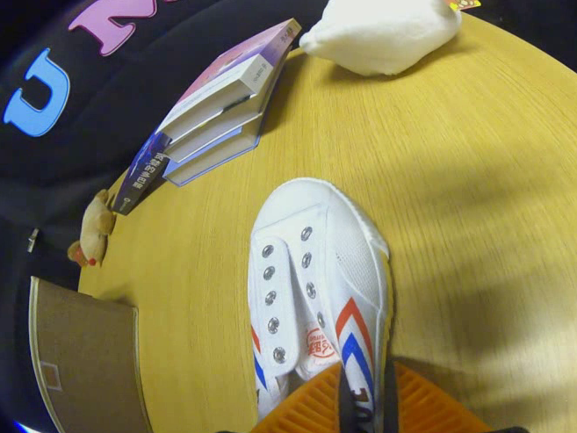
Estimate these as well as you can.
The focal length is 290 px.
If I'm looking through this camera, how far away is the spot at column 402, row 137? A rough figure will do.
It's about 22 cm away.
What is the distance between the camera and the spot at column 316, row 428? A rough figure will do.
Depth: 8 cm.
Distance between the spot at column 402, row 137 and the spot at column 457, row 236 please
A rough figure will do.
Best guess: 11 cm.
